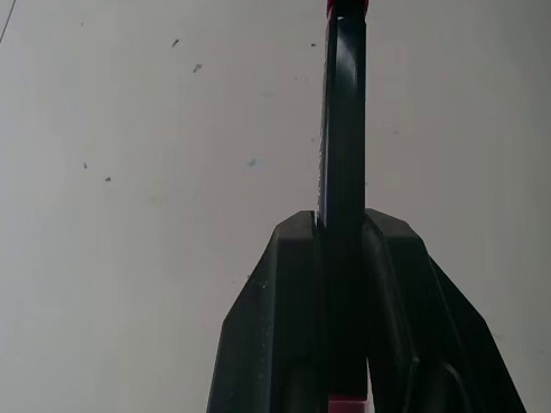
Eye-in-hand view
### I'd like to know which is nearer the camera: the point at (x=226, y=161) or the point at (x=458, y=326).
point at (x=458, y=326)

### I'd like to know which is nearer the camera: the point at (x=162, y=170) or the point at (x=339, y=275).
point at (x=339, y=275)

### I'd like to know which is nearer the camera: the point at (x=117, y=202) or the point at (x=382, y=226).
point at (x=382, y=226)

### Estimate the distance that separates the point at (x=117, y=202) and the point at (x=458, y=326). (in cm) Roughly is fine. Just the number.
17

### Depth estimate for the point at (x=338, y=236), please. (in cm) Roughly is fine. Just the number.
9

